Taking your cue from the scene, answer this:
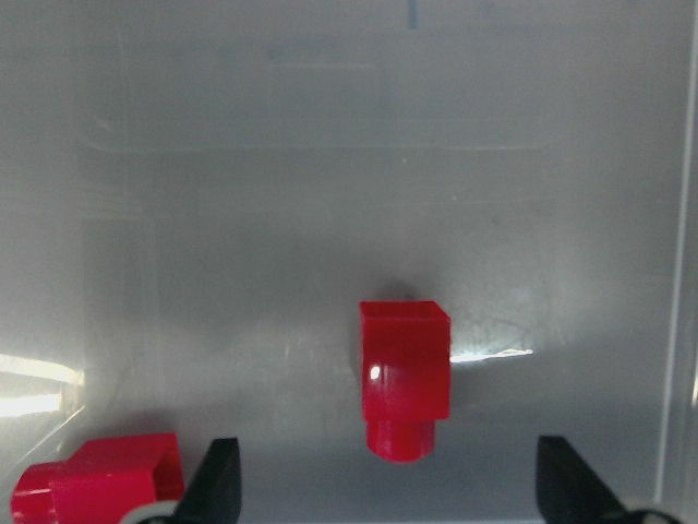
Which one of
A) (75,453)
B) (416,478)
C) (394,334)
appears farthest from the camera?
(416,478)

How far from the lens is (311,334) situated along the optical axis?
0.212 meters

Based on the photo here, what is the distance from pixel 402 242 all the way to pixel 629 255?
0.097 meters

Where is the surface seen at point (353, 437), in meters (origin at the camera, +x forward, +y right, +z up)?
(0.218, 0.000, -0.076)

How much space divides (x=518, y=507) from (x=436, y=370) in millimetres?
96

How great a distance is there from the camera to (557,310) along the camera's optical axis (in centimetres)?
21.5

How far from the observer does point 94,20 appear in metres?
0.193

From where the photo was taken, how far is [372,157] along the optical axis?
8.04 inches

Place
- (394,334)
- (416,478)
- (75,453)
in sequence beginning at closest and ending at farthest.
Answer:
(394,334)
(75,453)
(416,478)

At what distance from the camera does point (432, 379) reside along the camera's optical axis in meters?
0.178

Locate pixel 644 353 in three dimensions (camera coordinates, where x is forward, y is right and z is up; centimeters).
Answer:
(21.8, 12.6, -4.0)

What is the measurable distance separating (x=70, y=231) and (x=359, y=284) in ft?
0.390

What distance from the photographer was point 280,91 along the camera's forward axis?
200 millimetres

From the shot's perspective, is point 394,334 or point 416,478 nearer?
point 394,334

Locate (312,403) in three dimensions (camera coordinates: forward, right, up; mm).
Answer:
(216, -18, -61)

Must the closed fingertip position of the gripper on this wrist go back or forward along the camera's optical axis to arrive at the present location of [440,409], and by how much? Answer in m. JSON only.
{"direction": "forward", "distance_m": 0.019}

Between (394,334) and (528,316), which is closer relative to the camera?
(394,334)

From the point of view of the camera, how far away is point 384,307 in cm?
19.6

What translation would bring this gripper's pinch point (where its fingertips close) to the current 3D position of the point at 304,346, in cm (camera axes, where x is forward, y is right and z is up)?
(5.2, -3.2, 2.3)

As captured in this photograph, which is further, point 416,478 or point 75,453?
point 416,478

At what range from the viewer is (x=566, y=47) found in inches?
7.93

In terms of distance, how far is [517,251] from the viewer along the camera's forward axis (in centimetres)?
21.1

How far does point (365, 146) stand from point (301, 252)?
5.0 cm

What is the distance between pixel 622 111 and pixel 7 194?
251 mm

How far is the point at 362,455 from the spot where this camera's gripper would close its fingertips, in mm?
65

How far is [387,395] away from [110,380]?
11.8 cm

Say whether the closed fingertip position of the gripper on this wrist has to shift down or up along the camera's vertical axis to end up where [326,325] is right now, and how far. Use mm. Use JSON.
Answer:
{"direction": "up", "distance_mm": 31}
